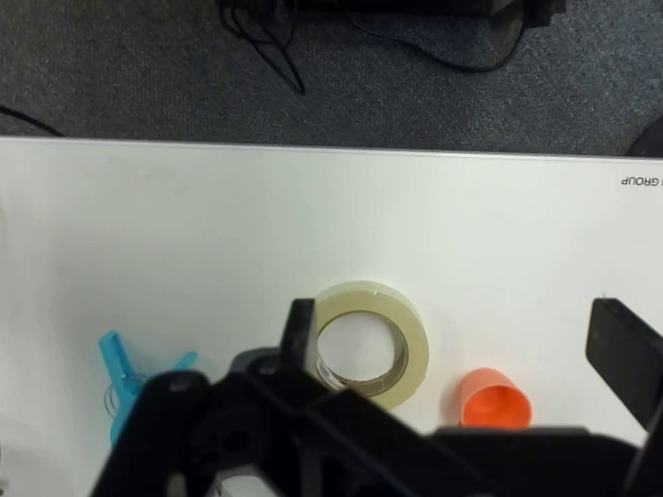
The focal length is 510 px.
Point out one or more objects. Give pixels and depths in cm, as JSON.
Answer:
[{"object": "cup", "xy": [495, 400], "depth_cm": 45.7}]

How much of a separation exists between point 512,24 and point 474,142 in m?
0.260

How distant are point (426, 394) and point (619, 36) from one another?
40.10 inches

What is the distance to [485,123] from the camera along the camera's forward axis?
1.144 metres

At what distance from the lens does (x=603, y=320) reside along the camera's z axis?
0.146 m

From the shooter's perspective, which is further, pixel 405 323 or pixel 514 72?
pixel 514 72

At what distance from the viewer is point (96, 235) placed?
443 mm

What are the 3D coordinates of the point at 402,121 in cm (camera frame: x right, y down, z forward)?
(16.2, -29.1, 115.1)

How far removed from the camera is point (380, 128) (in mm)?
1157

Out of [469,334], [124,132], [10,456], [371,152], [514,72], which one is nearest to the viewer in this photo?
[371,152]

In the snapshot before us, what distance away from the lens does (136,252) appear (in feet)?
1.462

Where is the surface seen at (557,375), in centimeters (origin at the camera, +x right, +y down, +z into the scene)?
(20.6, 11.6, 45.4)

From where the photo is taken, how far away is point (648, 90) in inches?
43.74

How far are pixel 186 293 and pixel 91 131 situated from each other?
2.983 ft

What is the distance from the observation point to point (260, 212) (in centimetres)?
43.2

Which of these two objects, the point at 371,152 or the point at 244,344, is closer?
the point at 371,152

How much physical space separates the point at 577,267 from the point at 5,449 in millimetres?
557

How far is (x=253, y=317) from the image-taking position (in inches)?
17.91
